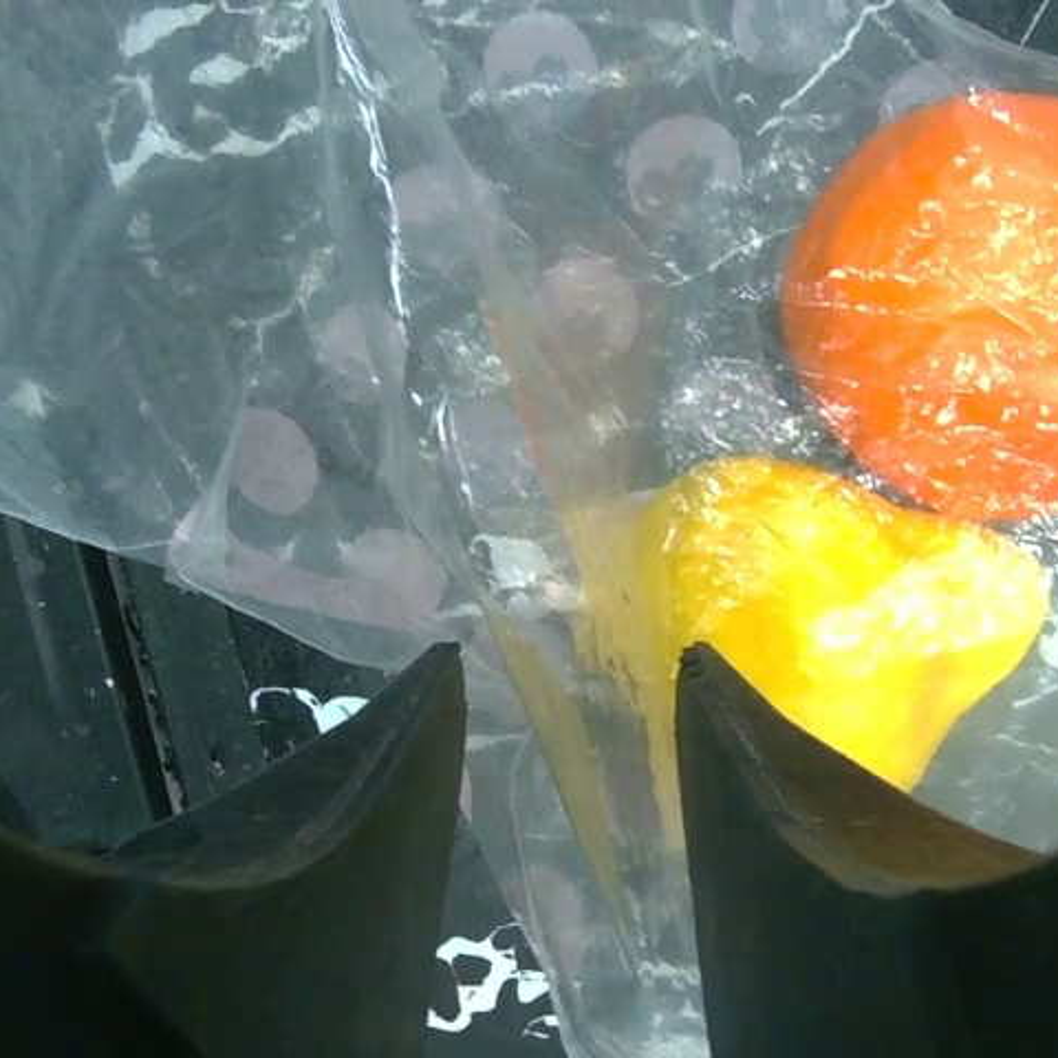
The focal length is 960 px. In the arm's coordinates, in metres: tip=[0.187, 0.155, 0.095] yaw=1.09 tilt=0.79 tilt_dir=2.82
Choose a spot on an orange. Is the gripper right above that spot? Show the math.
Orange: at (1015, 287)
Going straight down, the gripper lands at: (619, 584)
Error right in the image ≈ 0.071 m
Error up in the image ≈ 0.058 m
Image right, in the arm's axes = (cos(yaw), sin(yaw)) = (cos(1.09), sin(1.09)) = (0.462, 0.887)
Image up, in the arm's axes = (-sin(yaw), cos(yaw)) = (-0.887, 0.462)
Move = error right × image right + error up × image up = 0.071 × (0.462, 0.887) + 0.058 × (-0.887, 0.462) = (-0.019, 0.090) m
Target = tip + move = (0.187, 0.155) + (-0.019, 0.090) = (0.168, 0.245) m
Distance to move = √((-0.019)² + 0.090²) = 0.092 m
Lined up (within 0.02 m)? 0.092 ≥ 0.02, so no
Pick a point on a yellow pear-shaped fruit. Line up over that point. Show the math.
Yellow pear-shaped fruit: at (871, 607)
Going straight down, the gripper lands at: (619, 584)
Error right in the image ≈ 0.049 m
Error up in the image ≈ 0.005 m, ignoring height (the point only appears below the landing spot because of the viewpoint)
Image right, in the arm's axes = (cos(yaw), sin(yaw)) = (cos(1.09), sin(1.09)) = (0.462, 0.887)
Image up, in the arm's axes = (-sin(yaw), cos(yaw)) = (-0.887, 0.462)
Move = error right × image right + error up × image up = 0.049 × (0.462, 0.887) + 0.005 × (-0.887, 0.462) = (0.018, 0.046) m
Target = tip + move = (0.187, 0.155) + (0.018, 0.046) = (0.205, 0.201) m
Distance to move = √(0.018² + 0.046²) = 0.049 m
Lined up before the move (within 0.02 m)? 0.049 ≥ 0.02, so no
